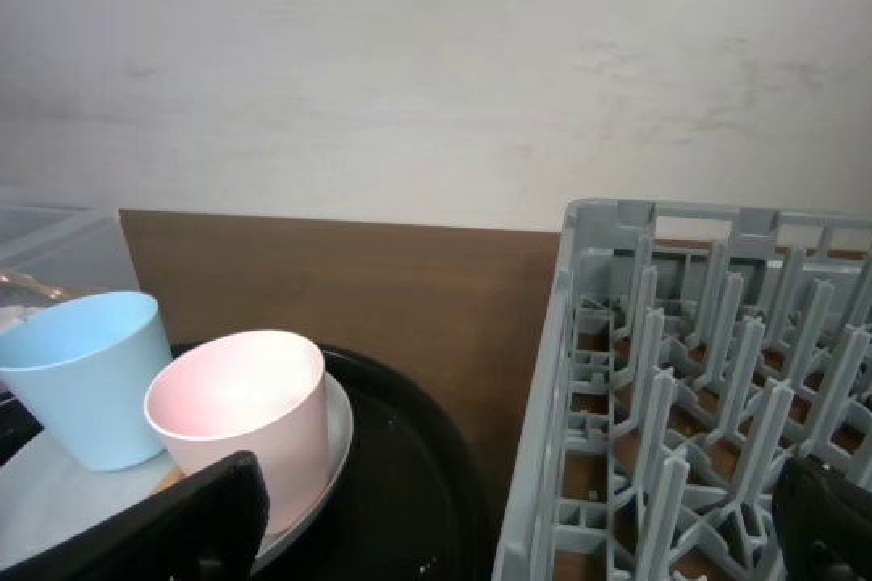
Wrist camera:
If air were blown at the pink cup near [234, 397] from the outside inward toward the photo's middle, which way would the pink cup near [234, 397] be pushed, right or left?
right
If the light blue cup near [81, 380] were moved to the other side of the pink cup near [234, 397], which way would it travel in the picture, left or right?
right
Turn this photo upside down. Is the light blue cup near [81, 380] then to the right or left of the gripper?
right
